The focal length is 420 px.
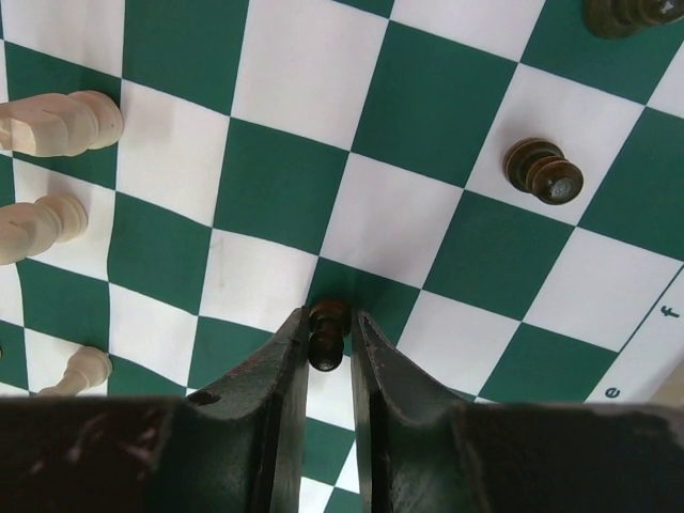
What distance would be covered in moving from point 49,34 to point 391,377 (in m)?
0.138

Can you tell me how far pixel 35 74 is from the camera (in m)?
0.129

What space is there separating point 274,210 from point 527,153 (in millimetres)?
78

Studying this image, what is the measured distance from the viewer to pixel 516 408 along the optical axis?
0.111 ft

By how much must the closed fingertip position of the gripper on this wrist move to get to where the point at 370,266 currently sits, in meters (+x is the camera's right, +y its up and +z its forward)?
(0.013, 0.018, -0.006)

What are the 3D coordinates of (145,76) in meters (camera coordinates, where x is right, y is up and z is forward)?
(-0.059, 0.055, 0.125)

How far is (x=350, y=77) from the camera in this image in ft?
0.390

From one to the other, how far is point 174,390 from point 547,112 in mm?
172

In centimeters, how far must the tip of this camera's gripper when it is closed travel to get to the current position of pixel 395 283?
2.6

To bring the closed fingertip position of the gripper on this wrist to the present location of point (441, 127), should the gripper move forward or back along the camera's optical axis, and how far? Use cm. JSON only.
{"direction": "back", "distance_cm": 2.7}

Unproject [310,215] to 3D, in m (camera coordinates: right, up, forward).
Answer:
(-0.010, 0.015, 0.138)

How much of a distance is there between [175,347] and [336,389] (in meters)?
0.066

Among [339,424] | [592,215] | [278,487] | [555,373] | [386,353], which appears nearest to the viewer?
[278,487]

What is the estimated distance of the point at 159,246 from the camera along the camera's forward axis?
149 millimetres

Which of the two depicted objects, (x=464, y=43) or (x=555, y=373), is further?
(x=555, y=373)

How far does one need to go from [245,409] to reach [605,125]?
0.120 meters

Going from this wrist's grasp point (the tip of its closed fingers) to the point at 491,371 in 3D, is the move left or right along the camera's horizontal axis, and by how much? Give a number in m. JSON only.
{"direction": "right", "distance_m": 0.059}

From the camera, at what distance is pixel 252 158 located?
0.432 ft

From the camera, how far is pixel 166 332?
16.4cm

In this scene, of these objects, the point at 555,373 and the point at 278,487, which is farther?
the point at 555,373

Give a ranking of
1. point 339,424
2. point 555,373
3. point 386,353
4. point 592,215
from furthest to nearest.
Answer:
point 339,424 > point 555,373 > point 592,215 > point 386,353

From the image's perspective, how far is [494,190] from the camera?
0.128 m

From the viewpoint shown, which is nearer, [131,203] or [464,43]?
[464,43]

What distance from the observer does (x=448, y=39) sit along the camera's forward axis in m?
0.112

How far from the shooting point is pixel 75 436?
3.2 cm

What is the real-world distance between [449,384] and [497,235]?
0.062 m

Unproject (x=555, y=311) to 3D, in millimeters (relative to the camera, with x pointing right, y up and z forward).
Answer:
(73, -18, 142)
